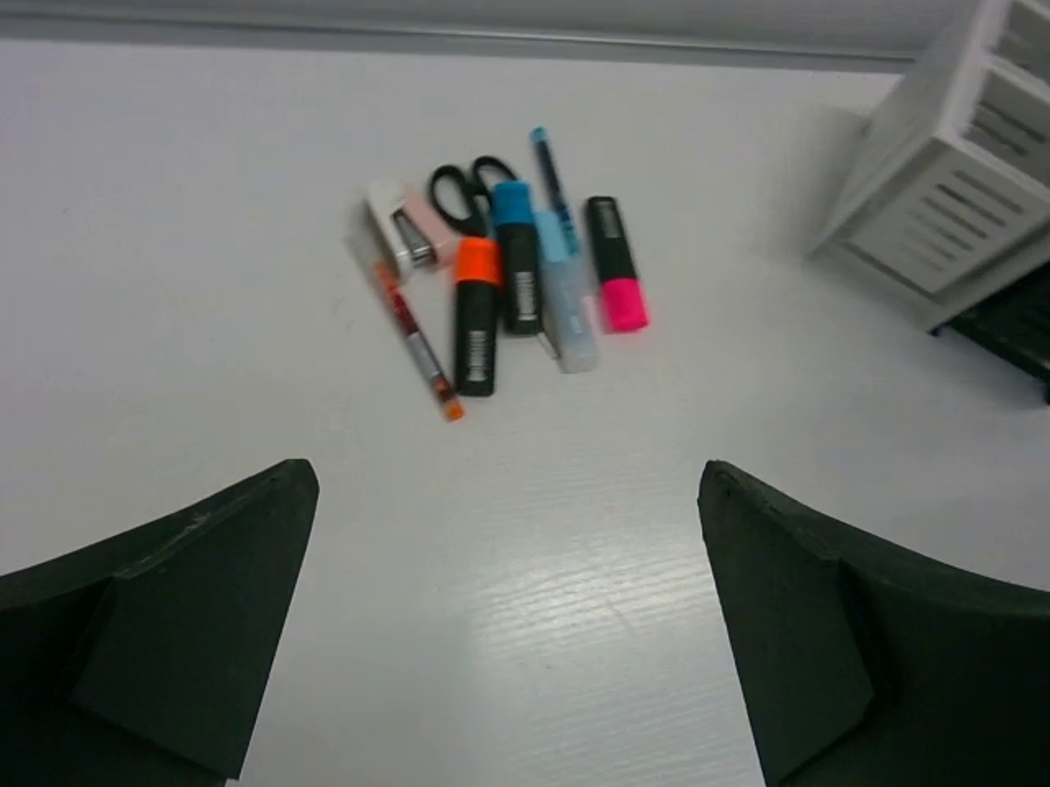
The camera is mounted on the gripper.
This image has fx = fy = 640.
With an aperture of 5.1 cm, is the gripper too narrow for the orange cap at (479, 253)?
no
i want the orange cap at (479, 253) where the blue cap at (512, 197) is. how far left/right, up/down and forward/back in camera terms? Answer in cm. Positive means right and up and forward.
+2.1, +4.0, +1.2
